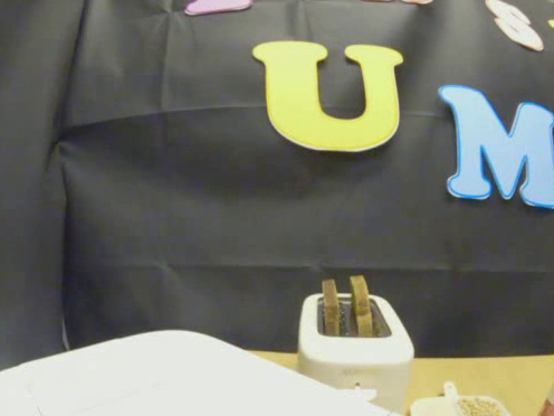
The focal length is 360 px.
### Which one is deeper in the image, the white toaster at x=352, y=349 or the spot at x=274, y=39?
The spot at x=274, y=39 sits farther back.

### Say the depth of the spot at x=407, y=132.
About 73.6 centimeters.

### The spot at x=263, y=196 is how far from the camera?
Depth: 75.4 centimeters.

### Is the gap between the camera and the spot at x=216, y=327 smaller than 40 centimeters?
no

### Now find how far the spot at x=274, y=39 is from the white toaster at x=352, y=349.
approx 78.5 centimeters

